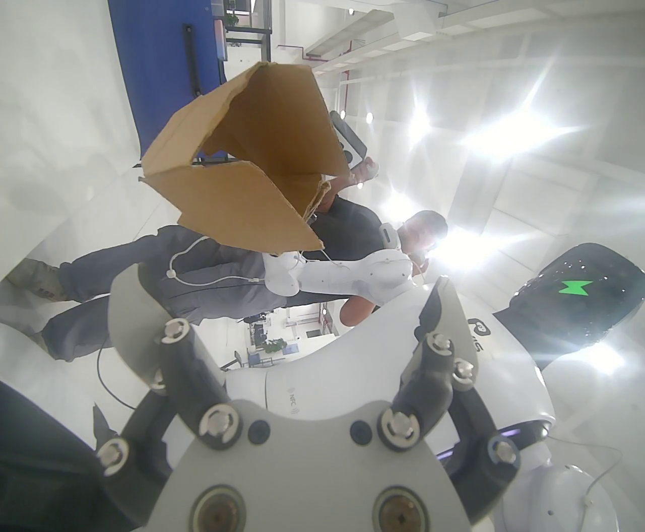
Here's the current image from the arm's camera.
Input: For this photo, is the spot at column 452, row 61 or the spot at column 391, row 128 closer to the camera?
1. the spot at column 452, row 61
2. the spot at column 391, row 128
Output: 1
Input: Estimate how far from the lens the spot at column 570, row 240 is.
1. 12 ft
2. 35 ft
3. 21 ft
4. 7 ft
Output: 1
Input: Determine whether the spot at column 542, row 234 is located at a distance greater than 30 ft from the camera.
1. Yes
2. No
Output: 2
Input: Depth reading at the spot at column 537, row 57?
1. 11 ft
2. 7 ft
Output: 1
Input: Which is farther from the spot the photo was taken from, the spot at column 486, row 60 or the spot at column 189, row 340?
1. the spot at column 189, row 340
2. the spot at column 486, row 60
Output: 2
